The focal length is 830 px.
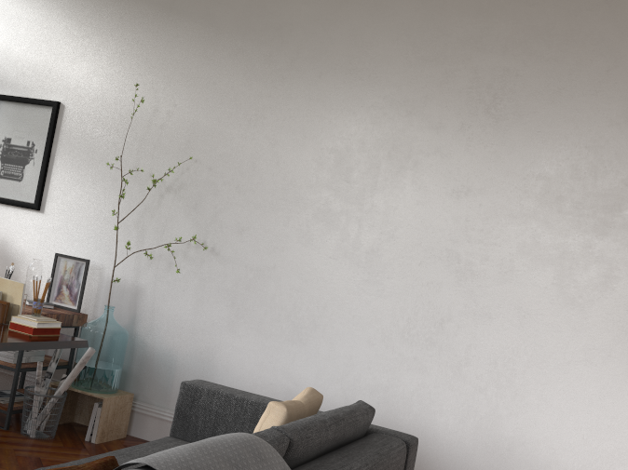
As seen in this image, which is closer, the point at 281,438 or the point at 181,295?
the point at 281,438

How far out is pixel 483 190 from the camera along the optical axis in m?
4.93

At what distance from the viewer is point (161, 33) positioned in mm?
5781

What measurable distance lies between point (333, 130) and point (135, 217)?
1.53 metres

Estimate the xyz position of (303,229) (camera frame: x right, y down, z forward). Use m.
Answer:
(-0.07, -0.04, 5.28)

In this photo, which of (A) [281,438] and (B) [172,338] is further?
(B) [172,338]

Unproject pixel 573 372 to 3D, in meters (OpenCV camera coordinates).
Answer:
(1.44, 0.77, 4.66)

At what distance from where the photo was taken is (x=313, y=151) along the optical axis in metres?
5.31

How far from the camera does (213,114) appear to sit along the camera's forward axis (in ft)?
18.3

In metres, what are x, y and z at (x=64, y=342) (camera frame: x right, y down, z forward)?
(-1.26, 0.54, 4.10)

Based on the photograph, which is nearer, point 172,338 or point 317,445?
point 317,445

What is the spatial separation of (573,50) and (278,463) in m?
3.31

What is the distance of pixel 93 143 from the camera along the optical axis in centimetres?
588

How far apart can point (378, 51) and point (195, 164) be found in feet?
4.69

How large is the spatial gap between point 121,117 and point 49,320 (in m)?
2.05

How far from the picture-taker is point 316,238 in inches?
206

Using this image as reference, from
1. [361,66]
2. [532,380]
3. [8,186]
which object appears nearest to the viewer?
[532,380]

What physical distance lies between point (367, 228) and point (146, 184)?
64.0 inches

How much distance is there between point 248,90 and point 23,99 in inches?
71.8

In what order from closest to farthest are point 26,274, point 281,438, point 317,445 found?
point 281,438, point 317,445, point 26,274

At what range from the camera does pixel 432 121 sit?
16.6 ft

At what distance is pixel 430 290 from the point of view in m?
4.97

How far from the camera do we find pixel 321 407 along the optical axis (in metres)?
5.12
